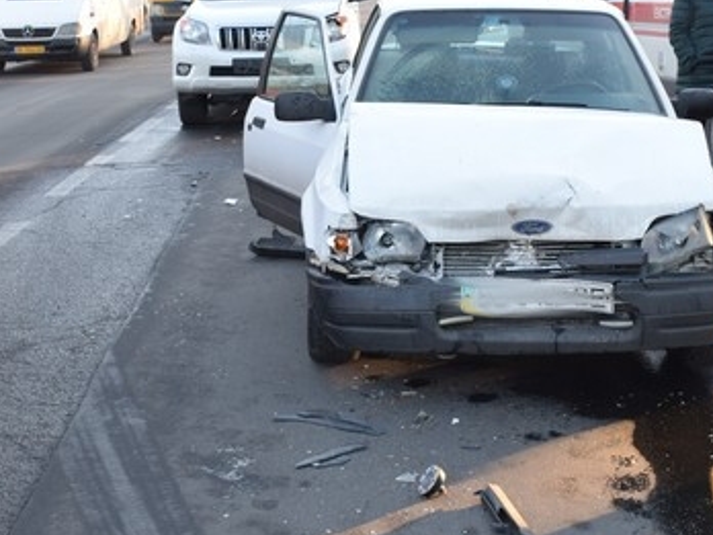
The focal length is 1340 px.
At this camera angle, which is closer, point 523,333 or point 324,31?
point 523,333

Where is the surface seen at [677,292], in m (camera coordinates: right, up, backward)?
(1.29, -0.10, -5.43)

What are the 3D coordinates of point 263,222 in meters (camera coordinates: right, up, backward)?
(-0.69, 0.33, -9.78)

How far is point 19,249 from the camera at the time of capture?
8911mm

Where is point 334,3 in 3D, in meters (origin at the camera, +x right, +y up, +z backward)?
(-0.27, 3.26, -16.58)

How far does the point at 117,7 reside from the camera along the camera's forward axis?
98.6 ft

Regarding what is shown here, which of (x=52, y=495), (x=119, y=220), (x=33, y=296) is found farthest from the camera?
(x=119, y=220)

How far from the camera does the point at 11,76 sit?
25.1 m

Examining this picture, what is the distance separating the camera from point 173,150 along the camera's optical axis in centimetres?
1392

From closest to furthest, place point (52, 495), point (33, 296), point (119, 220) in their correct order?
point (52, 495), point (33, 296), point (119, 220)

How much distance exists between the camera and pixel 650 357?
6315 mm

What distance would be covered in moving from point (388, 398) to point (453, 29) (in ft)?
7.20

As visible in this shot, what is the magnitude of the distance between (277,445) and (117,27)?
25876 mm

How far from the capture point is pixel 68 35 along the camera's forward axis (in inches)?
997

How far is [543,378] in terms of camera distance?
237 inches

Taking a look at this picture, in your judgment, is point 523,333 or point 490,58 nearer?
point 523,333

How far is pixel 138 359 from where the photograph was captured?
20.9 ft

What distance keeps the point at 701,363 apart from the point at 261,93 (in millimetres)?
3881

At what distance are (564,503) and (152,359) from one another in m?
2.45

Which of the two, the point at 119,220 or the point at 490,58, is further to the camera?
the point at 119,220

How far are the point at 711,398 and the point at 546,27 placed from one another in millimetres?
2189

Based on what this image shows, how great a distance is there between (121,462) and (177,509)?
51 centimetres

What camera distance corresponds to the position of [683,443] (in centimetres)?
523
